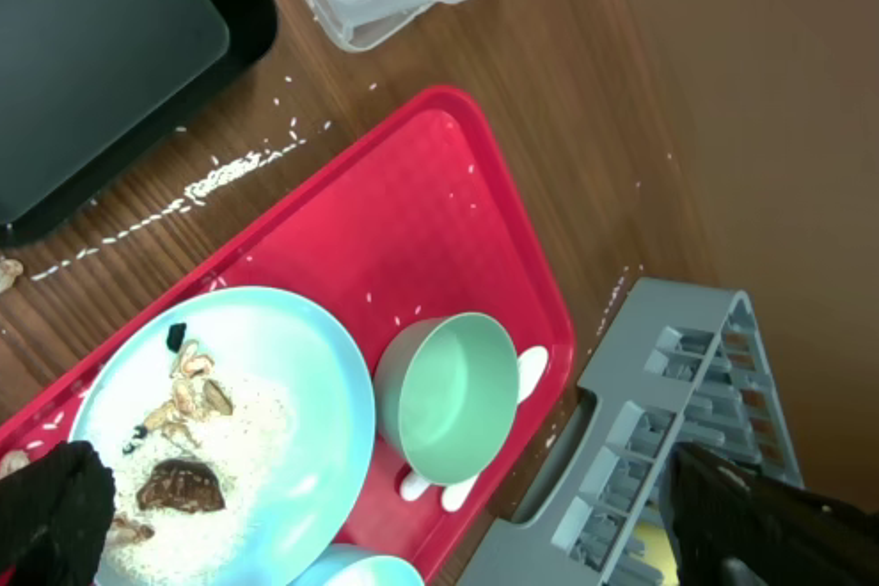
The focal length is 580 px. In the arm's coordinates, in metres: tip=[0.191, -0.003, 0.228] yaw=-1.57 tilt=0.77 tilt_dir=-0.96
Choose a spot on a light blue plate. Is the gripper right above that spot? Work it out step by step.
Light blue plate: pixel (269, 334)
Where the gripper would land: (78, 312)
Error right in the image ≈ 0.099 m
Error up in the image ≈ -0.019 m
Image right, in the arm's axes = (cos(yaw), sin(yaw)) = (cos(-1.57), sin(-1.57)) = (0.001, -1.000)
Image up, in the arm's axes = (-sin(yaw), cos(yaw)) = (1.000, 0.001)
Move = error right × image right + error up × image up = 0.099 × (0.001, -1.000) + (-0.019) × (1.000, 0.001) = (-0.019, -0.099) m
Goal = tip + move = (0.191, -0.003) + (-0.019, -0.099) = (0.172, -0.102) m
Distance to move = √((-0.019)² + (-0.099)²) = 0.101 m
Lined up (within 0.02 m)? 0.101 ≥ 0.02, so no
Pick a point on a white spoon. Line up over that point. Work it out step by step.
White spoon: pixel (533, 357)
Where the gripper would land: (78, 312)
Error right in the image ≈ 0.351 m
Error up in the image ≈ -0.062 m
Image right, in the arm's axes = (cos(yaw), sin(yaw)) = (cos(-1.57), sin(-1.57)) = (0.001, -1.000)
Image up, in the arm's axes = (-sin(yaw), cos(yaw)) = (1.000, 0.001)
Move = error right × image right + error up × image up = 0.351 × (0.001, -1.000) + (-0.062) × (1.000, 0.001) = (-0.062, -0.351) m
Goal = tip + move = (0.191, -0.003) + (-0.062, -0.351) = (0.129, -0.354) m
Distance to move = √((-0.062)² + (-0.351)²) = 0.356 m
Lined up before moving (within 0.02 m)? 0.356 ≥ 0.02, so no
